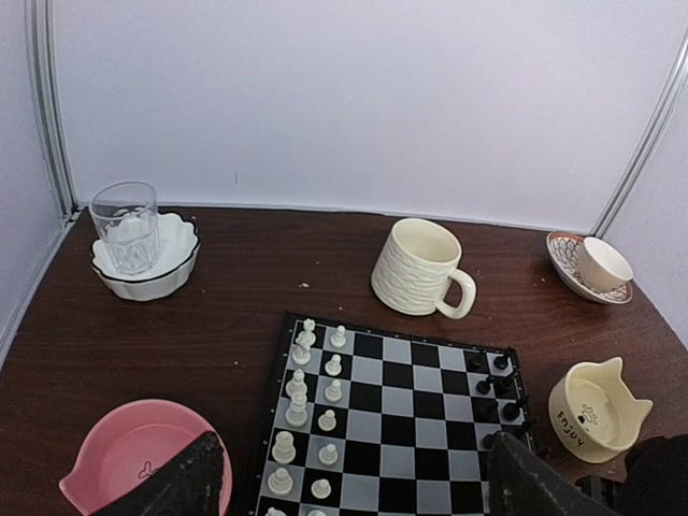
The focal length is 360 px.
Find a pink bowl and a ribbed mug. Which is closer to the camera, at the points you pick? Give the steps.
Pink bowl: at (129, 452), depth ≈ 23.9 cm
Ribbed mug: at (417, 267), depth ≈ 40.3 cm
Comparison: 23.9 < 40.3
Closer to the camera: pink bowl
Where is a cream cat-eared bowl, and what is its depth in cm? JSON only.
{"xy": [597, 414], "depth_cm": 36.0}
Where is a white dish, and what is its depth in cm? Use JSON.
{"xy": [161, 282], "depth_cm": 36.0}
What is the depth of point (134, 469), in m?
0.230
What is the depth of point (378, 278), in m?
0.450
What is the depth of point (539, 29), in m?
0.465
